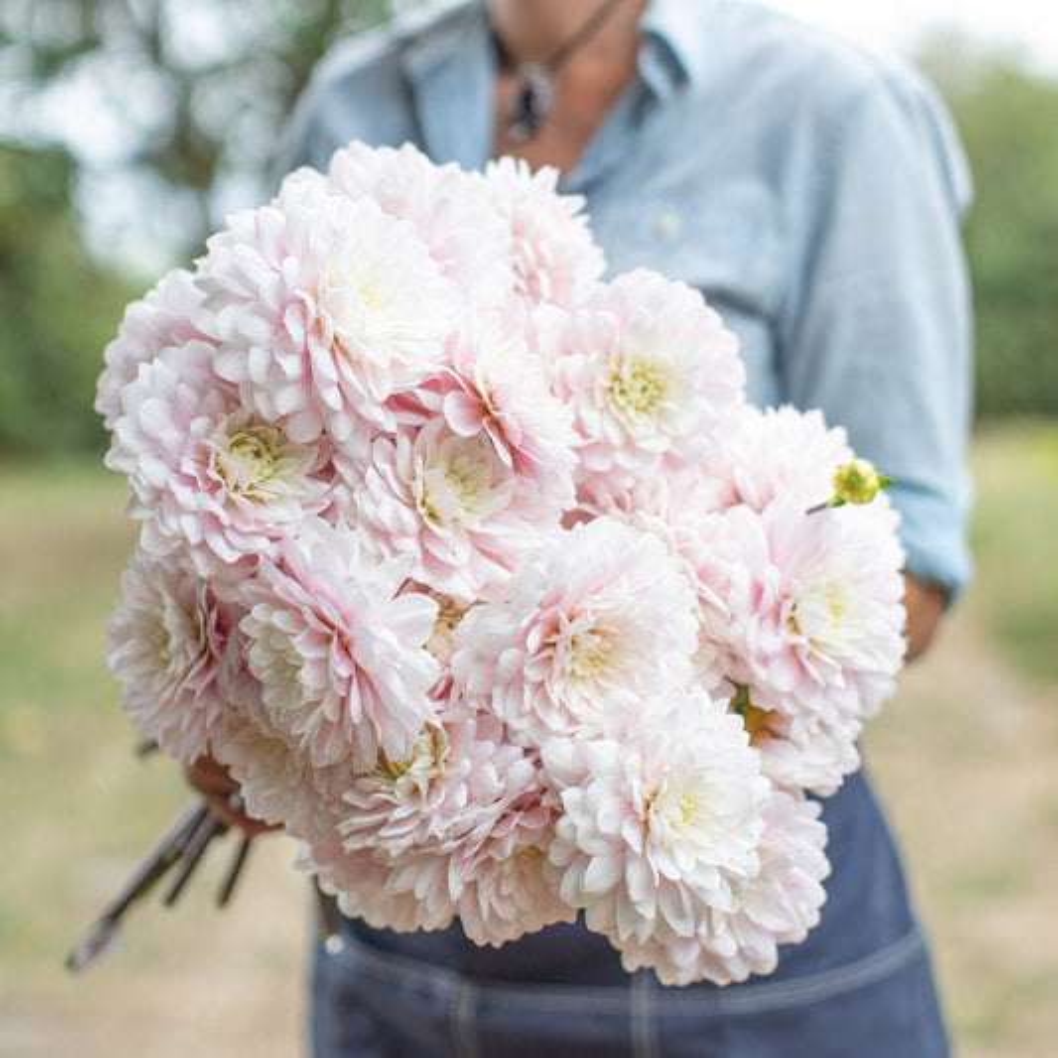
> Which one's nearer, point x=804, y=624 or the shirt pocket at x=701, y=243?
point x=804, y=624
> In this image, is point x=687, y=709 over 2000mm away from the camera?
no
> how far away is the bouquet of dahlias at x=497, y=566 from the camera in this shot
(in millimeters) A rough figure will do.
around 919mm
> Depth to point x=388, y=376, please. (in millimeters) A rough figure will do.
around 900mm
